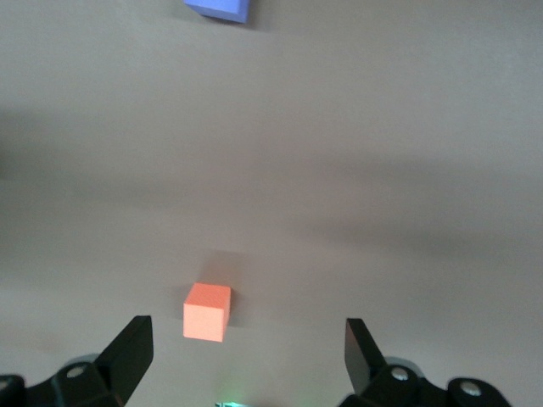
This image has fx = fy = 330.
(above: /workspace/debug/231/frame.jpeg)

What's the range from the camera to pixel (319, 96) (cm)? 43.2 centimeters
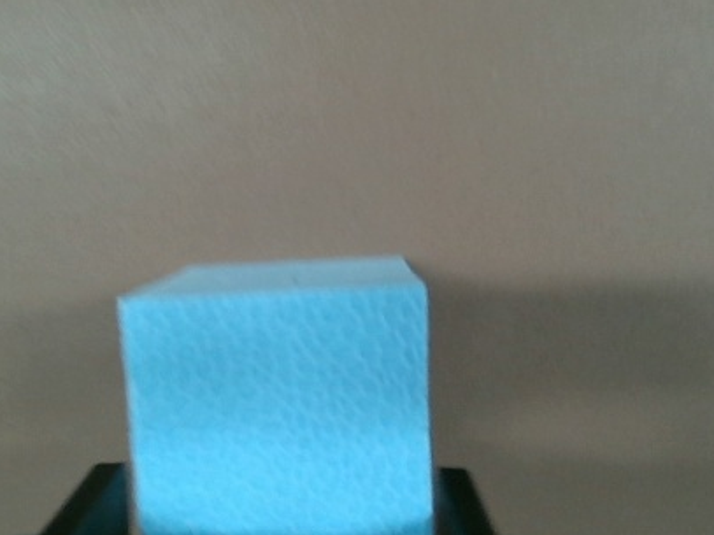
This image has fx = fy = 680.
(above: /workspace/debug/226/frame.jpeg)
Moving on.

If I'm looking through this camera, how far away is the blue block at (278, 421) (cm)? 12.6 centimeters
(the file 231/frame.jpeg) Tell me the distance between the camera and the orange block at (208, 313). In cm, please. 49.7 centimeters
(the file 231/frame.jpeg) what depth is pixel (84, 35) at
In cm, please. 42.1 centimeters
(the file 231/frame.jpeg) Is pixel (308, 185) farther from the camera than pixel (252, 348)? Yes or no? no
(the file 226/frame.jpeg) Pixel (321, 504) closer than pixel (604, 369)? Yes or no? yes
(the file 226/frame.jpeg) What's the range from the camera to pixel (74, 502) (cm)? 13.4 centimeters
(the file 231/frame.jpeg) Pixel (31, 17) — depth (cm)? 41.8 centimeters
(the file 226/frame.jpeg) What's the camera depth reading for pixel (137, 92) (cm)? 18.0 centimeters
